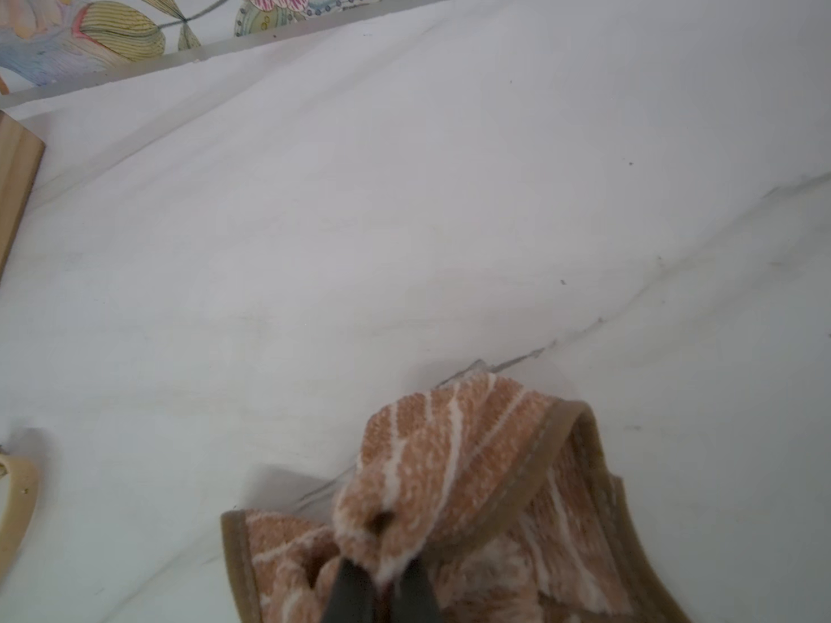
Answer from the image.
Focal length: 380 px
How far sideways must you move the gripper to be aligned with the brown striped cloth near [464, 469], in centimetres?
2.0 cm right
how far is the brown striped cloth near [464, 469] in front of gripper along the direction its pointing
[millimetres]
5 mm
